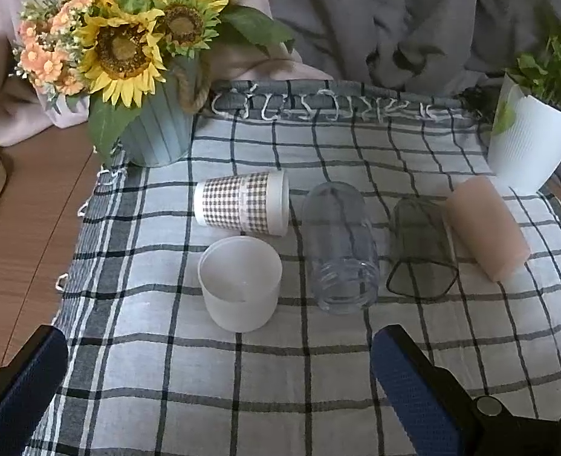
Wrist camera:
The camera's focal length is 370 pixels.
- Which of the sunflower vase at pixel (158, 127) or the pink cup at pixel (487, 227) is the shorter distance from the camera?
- the pink cup
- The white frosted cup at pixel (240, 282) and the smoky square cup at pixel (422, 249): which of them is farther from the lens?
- the smoky square cup
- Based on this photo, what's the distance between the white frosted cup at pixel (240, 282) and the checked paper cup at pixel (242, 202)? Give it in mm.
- approximately 93 mm
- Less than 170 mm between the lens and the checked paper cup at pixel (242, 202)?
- no
